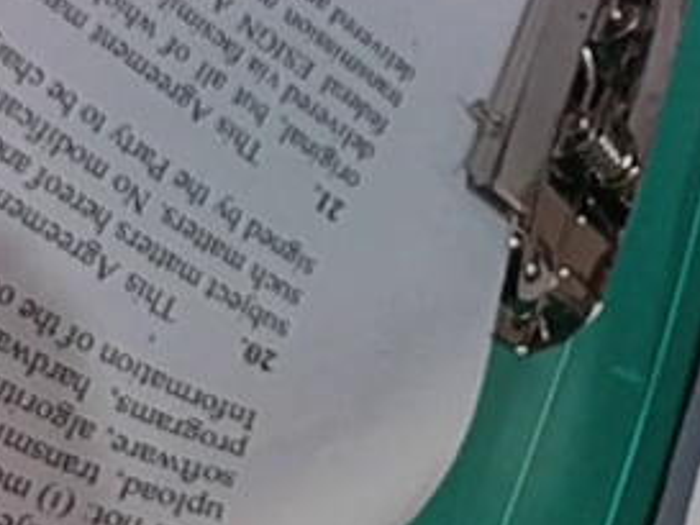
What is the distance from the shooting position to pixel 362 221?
0.11 meters

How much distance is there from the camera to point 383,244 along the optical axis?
0.11 m

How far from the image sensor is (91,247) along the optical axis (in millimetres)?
87

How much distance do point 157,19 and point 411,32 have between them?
0.115 ft

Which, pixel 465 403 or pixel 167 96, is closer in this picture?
pixel 167 96

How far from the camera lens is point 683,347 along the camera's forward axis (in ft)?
0.46

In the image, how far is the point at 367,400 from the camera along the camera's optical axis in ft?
0.34

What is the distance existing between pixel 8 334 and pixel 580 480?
0.09m

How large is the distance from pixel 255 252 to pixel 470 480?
4.4 centimetres

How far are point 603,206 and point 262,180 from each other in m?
0.05

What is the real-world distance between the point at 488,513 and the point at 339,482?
0.03 metres

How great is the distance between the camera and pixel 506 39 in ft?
0.40

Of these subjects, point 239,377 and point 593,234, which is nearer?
point 239,377

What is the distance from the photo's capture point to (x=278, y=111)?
101 millimetres

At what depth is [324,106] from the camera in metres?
0.10

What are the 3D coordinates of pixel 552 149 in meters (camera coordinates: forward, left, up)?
(0.121, -0.029, 0.016)

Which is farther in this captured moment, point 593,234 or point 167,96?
point 593,234

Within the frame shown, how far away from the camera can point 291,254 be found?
3.94 inches

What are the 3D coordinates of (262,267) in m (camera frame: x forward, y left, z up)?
(0.098, 0.010, -0.001)

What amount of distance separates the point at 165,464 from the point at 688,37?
0.12 metres

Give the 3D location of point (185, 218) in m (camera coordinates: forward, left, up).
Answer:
(0.093, 0.018, 0.005)
